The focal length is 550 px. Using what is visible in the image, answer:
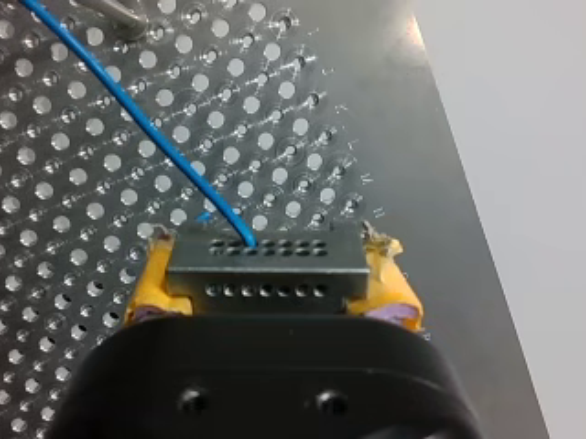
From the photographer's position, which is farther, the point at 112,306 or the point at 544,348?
the point at 544,348

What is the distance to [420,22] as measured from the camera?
33.3cm

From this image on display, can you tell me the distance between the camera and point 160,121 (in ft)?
1.044

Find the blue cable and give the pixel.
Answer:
(143, 128)

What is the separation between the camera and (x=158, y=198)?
12.82 inches

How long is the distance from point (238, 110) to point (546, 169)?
7.88 inches

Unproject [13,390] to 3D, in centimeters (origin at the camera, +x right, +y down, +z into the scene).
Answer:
(-17.9, 11.0, 34.4)

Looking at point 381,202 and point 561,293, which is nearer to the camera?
point 381,202

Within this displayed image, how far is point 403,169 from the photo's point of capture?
33.2 centimetres

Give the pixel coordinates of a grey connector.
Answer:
(264,262)

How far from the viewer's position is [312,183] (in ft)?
1.081

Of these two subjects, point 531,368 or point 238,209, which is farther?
point 531,368

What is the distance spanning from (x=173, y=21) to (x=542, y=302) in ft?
0.974

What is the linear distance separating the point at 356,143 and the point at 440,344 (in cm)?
14.0

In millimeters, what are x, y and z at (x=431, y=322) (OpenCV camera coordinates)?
(88, 66, 353)

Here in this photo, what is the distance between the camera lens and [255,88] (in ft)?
1.038

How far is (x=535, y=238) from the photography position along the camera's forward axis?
370mm

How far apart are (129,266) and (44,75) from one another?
11.9 centimetres

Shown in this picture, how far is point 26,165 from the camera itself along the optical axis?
318mm
